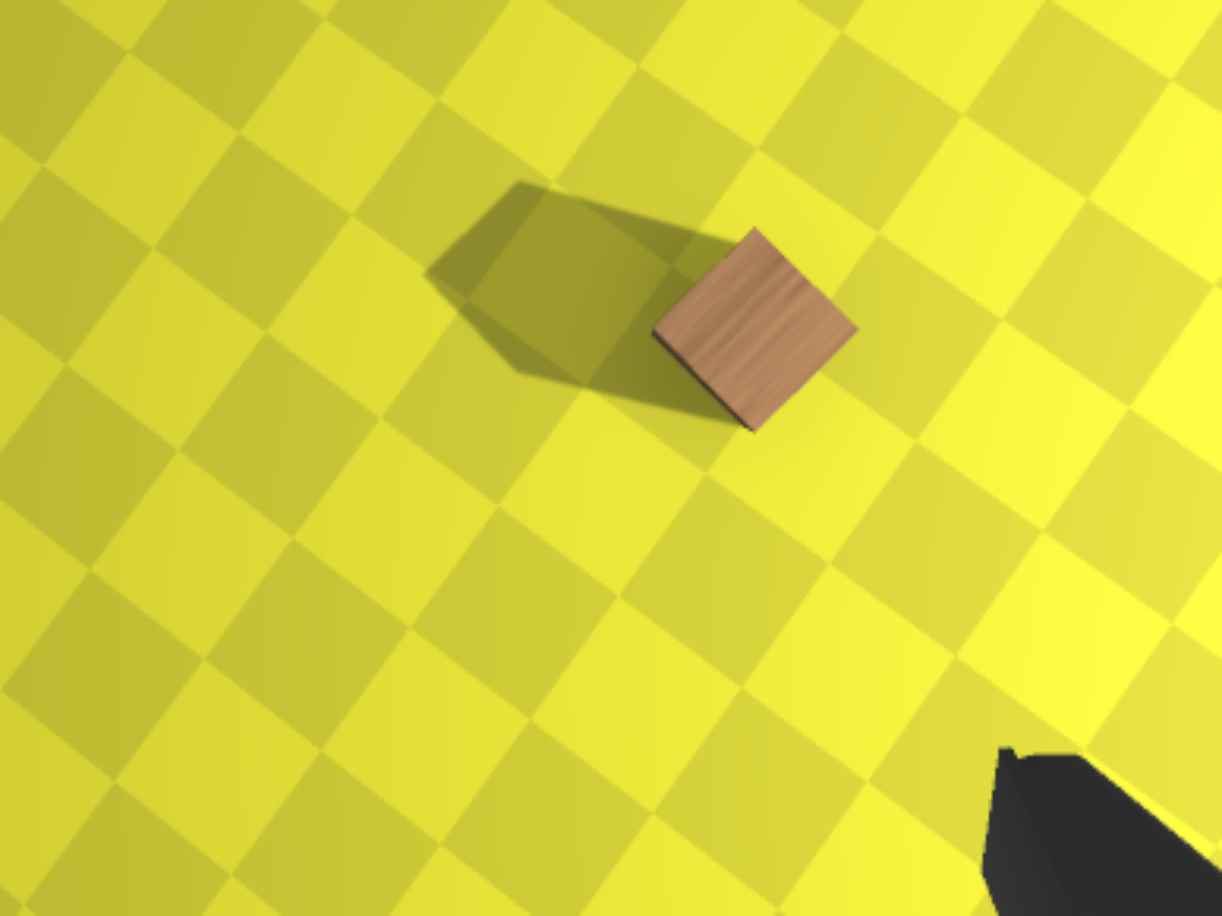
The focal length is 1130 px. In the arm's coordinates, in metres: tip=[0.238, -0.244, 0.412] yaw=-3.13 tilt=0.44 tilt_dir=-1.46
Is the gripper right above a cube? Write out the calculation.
Cube: pixel (754, 332)
Going straight down, the gripper lands at: (609, 481)
Offset right in the image ~ 0.052 m
Offset up in the image ~ 0.054 m
Image right, in the arm's axes = (cos(yaw), sin(yaw)) = (cos(-3.13), sin(-3.13)) = (-1.000, -0.012)
Image up, in the arm's axes = (-sin(yaw), cos(yaw)) = (0.012, -1.000)
Move = offset right * image right + offset up * image up = 0.052 * (-1.000, -0.012) + 0.054 * (0.012, -1.000) = (-0.051, -0.055) m
Goal = tip + move = (0.238, -0.244) + (-0.051, -0.055) = (0.187, -0.299) m
Length of the move = sqrt((-0.051)**2 + (-0.055)**2) = 0.075 m
Lined up (within 0.02 m)? 0.075 >= 0.02, so no
